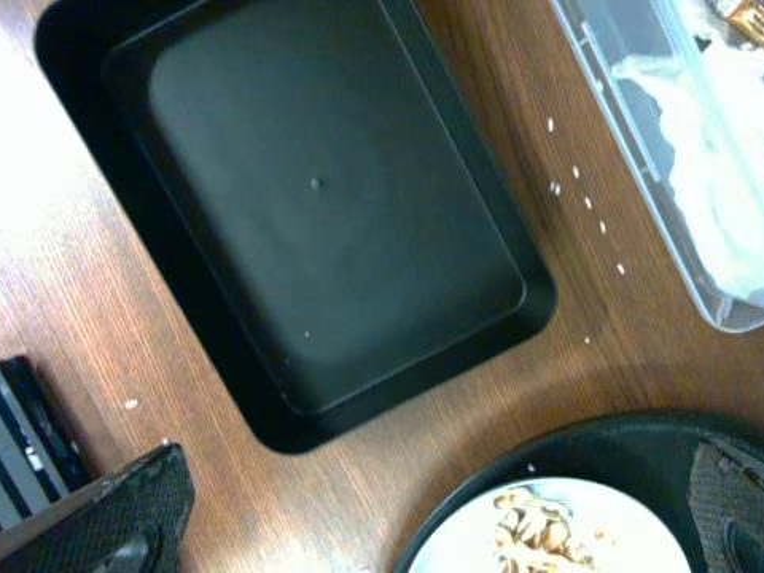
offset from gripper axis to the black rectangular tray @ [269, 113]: Left by 10.5 cm; up by 3.1 cm.
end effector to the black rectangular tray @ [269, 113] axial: 25.2 cm.
